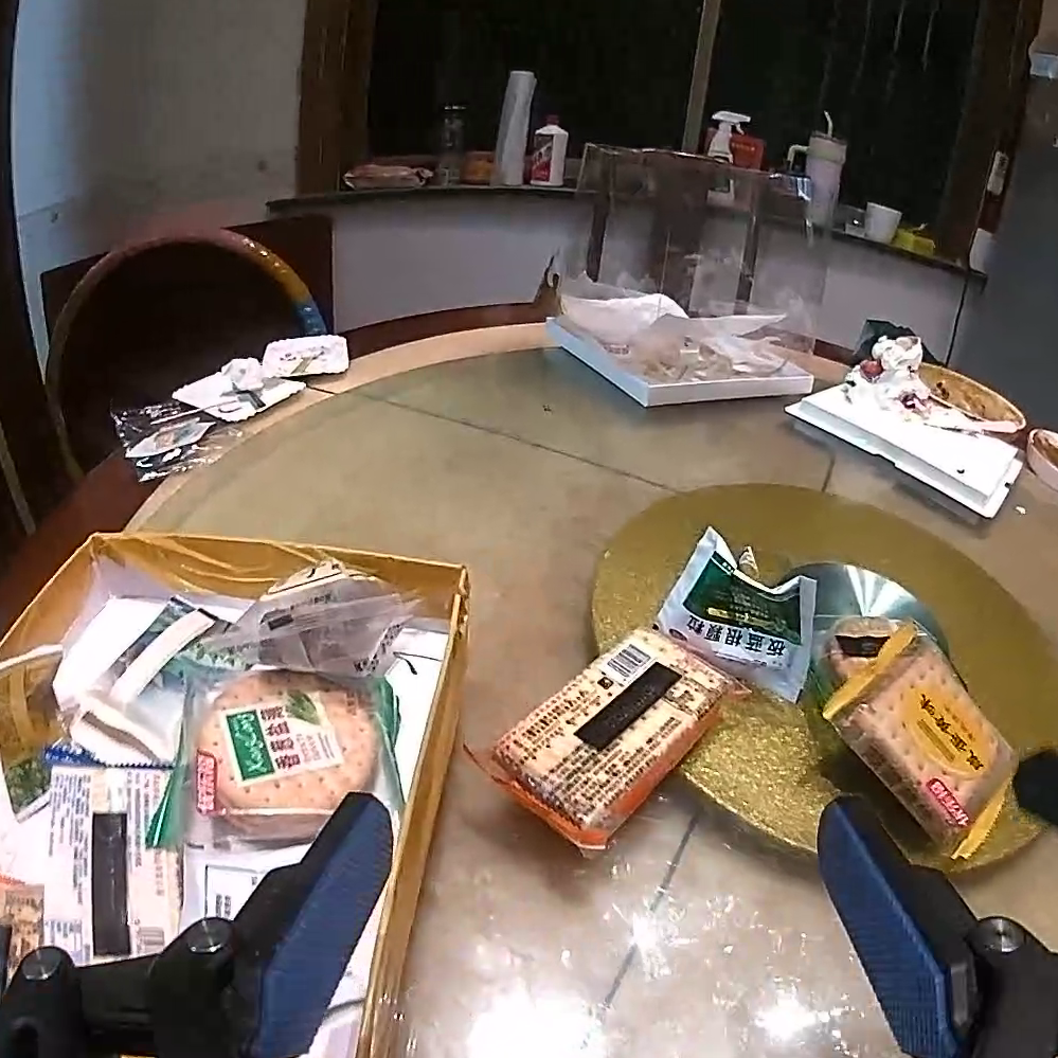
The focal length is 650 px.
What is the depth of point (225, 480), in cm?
44.6
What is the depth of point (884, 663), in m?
0.286
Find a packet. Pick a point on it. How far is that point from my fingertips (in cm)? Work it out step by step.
Where the fingertips would meet: pixel (602, 795), depth ~ 13.1 cm
Packet: pixel (750, 628), depth ~ 30.8 cm
Forward = object depth - fingertip depth = 30.8 - 13.1 = 17.7 cm
Right of the fingertips ~ 7.0 cm
Down from the fingertips ~ -3.3 cm
Distance = sqrt(forward**2 + right**2 + down**2) = sqrt(17.7**2 + 7.0**2 + (-3.3)**2) = 19.3 cm
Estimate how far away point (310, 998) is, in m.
0.078
